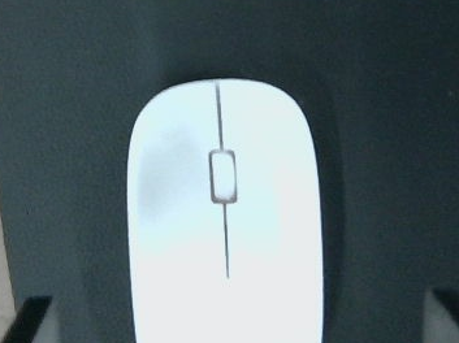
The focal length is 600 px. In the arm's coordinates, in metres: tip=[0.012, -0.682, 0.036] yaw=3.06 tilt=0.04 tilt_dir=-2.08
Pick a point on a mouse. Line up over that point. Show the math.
Mouse: pixel (224, 233)
Where the gripper would land: (229, 268)
Error right in the image ≈ -0.002 m
Error up in the image ≈ 0.012 m
Image right, in the arm's axes = (cos(yaw), sin(yaw)) = (cos(3.06), sin(3.06)) = (-0.997, 0.082)
Image up, in the arm's axes = (-sin(yaw), cos(yaw)) = (-0.082, -0.997)
Move = error right × image right + error up × image up = -0.002 × (-0.997, 0.082) + 0.012 × (-0.082, -0.997) = (0.001, -0.012) m
Target = tip + move = (0.012, -0.682) + (0.001, -0.012) = (0.013, -0.694) m
Length of the move = √(0.001² + (-0.012)²) = 0.012 m
Lined up to begin with (within 0.02 m)? 0.012 < 0.02, so yes
